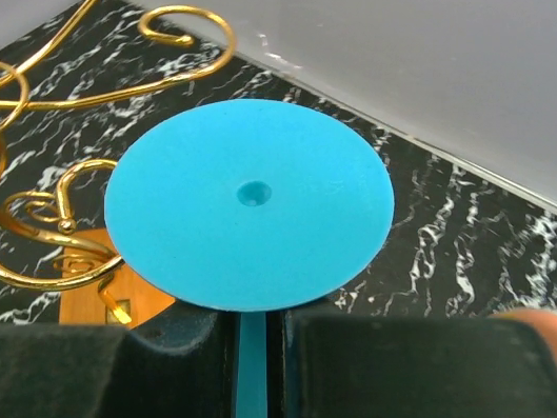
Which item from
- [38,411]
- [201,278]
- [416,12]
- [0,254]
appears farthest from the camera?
[416,12]

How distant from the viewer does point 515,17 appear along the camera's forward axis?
460mm

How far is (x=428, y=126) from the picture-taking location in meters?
0.616

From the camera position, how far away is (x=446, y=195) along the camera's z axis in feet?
1.870

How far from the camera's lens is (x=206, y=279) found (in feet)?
0.298

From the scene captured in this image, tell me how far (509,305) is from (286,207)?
487mm

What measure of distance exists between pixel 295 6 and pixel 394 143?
24.8 centimetres

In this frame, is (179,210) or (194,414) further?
(179,210)

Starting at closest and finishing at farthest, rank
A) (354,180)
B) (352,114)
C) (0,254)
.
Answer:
1. (354,180)
2. (0,254)
3. (352,114)

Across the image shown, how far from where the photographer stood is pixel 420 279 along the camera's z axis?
19.74 inches

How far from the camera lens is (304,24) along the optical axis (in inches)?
24.30

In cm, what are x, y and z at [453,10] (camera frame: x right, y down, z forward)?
(21.0, -23.9, 49.1)

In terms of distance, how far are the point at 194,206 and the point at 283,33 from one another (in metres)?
0.610

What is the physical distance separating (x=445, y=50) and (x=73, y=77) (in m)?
0.547

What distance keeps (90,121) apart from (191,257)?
22.77 inches

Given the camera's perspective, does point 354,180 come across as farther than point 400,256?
No

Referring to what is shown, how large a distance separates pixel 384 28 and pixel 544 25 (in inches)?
7.41

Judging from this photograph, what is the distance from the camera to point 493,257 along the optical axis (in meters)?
0.524

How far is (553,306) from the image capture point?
0.493m

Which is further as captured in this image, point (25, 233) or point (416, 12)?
point (416, 12)

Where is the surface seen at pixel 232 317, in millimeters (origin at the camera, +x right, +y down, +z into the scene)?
(-9, 21, 82)

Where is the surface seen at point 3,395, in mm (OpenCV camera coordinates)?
(-20, 13, 30)

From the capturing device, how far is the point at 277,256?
0.314 ft
